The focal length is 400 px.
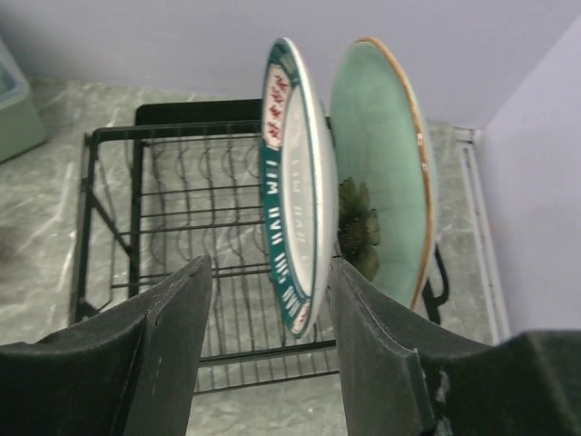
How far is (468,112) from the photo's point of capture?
697 mm

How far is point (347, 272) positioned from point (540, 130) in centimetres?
59.2

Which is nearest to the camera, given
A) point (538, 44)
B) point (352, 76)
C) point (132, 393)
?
point (132, 393)

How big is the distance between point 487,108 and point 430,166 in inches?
23.07

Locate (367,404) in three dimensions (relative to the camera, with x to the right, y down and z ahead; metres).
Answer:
(0.015, 0.038, 0.079)

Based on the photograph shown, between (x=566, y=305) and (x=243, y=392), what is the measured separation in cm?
42.3

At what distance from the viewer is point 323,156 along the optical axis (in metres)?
0.186

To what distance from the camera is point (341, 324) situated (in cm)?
11.2

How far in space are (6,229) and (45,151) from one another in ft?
0.448

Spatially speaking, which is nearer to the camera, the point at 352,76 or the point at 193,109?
the point at 352,76

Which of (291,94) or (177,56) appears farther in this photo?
(177,56)

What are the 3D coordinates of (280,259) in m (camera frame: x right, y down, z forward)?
(-0.009, 0.036, 0.341)

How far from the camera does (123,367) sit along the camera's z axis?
68mm

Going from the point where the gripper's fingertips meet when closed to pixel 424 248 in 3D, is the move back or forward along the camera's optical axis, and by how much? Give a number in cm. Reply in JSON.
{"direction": "forward", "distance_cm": 4.8}

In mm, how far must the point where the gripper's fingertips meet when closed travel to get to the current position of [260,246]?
430

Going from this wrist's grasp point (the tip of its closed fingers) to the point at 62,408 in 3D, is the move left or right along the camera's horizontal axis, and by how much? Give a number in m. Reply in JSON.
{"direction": "left", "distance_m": 0.024}

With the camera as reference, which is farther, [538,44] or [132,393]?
[538,44]

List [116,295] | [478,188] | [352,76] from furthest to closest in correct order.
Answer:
1. [478,188]
2. [116,295]
3. [352,76]

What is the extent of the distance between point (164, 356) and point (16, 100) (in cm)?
57.0

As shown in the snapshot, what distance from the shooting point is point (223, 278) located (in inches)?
21.60

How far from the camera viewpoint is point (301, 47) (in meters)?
0.598

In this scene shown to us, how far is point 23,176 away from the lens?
58.1cm

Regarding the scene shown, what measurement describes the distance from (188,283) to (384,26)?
0.557m

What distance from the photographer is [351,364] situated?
9.7 centimetres

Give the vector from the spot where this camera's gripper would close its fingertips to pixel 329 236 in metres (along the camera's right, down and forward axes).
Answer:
(0.026, -0.009, 0.041)

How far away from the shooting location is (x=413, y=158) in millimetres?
203

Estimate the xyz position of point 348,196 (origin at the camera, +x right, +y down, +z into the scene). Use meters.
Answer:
(0.051, -0.019, 0.353)
